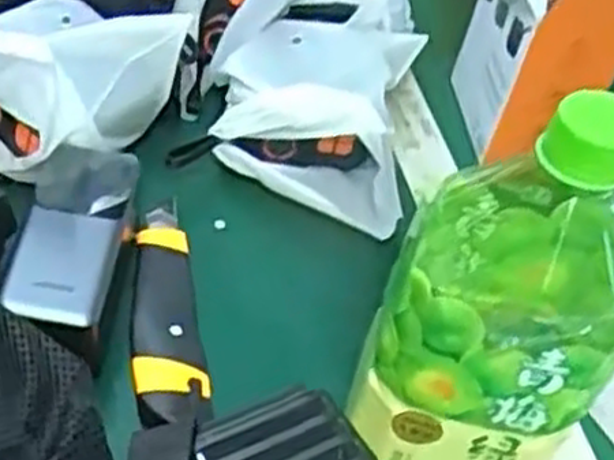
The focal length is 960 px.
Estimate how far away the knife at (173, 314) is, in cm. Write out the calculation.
Opposite edges: (163, 205), (199, 425)
Real size across the line of sight ≈ 12.3 cm
Size in the image = √((199 − 163)² + (425 − 205)²) = 223 px
Depth = focal length × real size ÷ size in the image = 960 × 12.3 ÷ 223 = 53.0 cm
